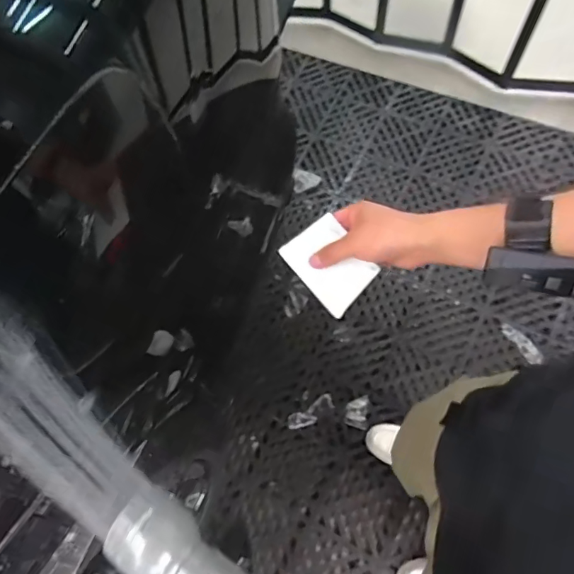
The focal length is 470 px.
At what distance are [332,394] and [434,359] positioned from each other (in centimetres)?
35.2

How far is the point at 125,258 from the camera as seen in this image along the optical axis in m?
1.508

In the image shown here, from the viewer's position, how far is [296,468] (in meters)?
1.377

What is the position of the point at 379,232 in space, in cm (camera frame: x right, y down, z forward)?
(9.4, -5.5, 48.0)

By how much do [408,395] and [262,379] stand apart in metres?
0.463

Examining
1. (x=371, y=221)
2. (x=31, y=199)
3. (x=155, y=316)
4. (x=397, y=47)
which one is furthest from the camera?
(x=397, y=47)

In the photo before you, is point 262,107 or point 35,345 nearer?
point 35,345

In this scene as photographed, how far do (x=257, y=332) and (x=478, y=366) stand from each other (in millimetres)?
703

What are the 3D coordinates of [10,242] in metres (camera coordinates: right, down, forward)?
(-0.771, -0.124, 1.264)

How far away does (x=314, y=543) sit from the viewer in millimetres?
1294

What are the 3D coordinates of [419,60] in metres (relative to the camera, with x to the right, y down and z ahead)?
(0.600, -1.030, 2.184)

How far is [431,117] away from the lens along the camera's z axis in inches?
76.18

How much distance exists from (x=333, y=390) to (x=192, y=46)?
1206mm

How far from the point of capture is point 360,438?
142.1 centimetres

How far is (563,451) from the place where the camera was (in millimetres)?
343

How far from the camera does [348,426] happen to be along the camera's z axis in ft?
4.669

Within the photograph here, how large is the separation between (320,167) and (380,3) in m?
0.879

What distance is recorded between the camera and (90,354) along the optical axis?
129.2 centimetres

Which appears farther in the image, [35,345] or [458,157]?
[458,157]

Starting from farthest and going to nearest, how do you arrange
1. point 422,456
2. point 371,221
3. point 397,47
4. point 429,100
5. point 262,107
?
point 397,47, point 429,100, point 262,107, point 422,456, point 371,221

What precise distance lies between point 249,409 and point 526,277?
1.195m

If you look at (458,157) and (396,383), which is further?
(458,157)

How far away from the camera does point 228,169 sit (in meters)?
1.808
